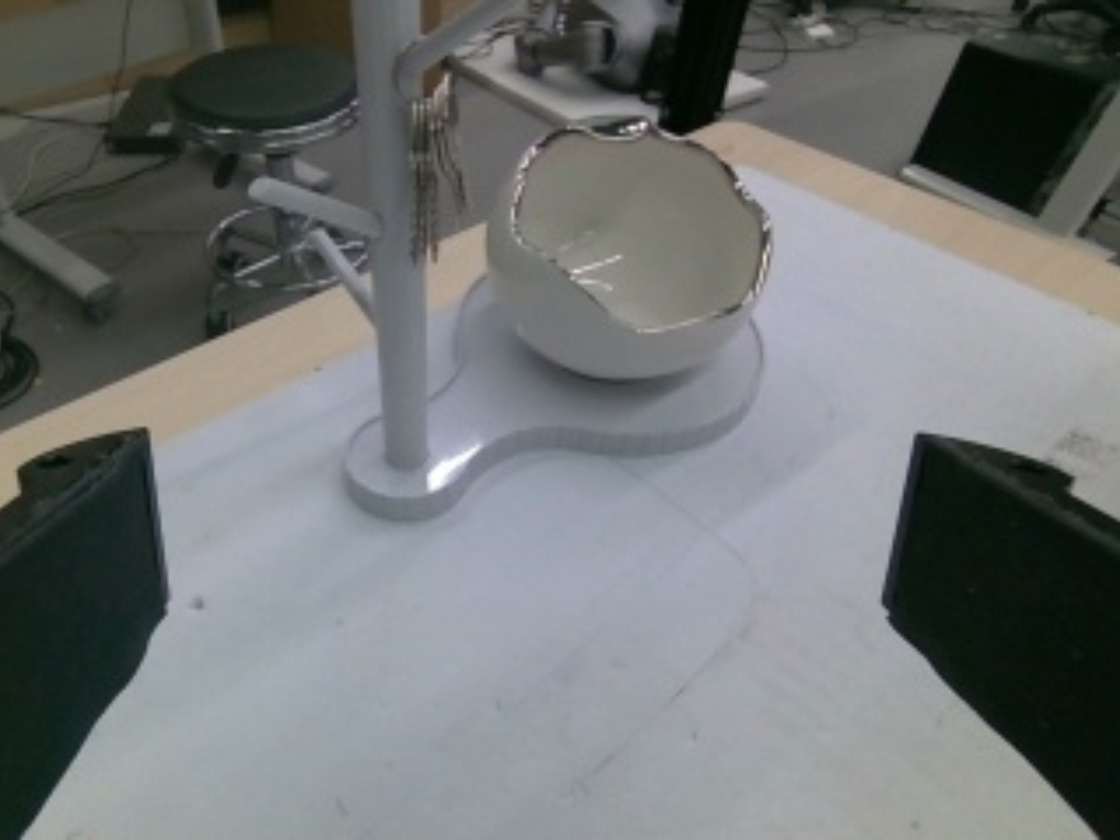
What does the cream egg-shaped bowl at x=631, y=229 measure across, in cm? Number only. -> 12.5
Along the viewing direction, how far away is the cream egg-shaped bowl at x=631, y=229, in cm? Number only. -> 40.8
